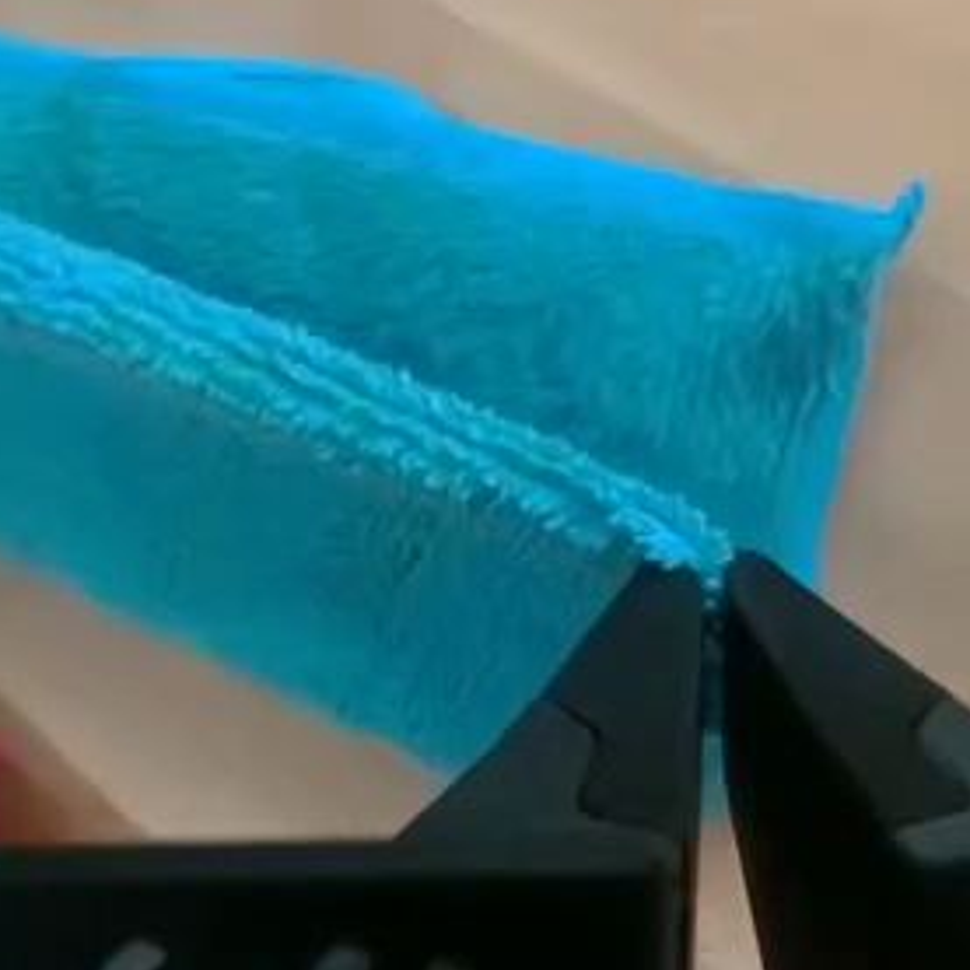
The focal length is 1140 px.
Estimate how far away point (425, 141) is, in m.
0.166
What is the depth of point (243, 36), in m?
0.185
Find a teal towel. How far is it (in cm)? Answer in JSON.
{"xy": [583, 355], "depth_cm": 15.2}
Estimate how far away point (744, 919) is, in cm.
14.7
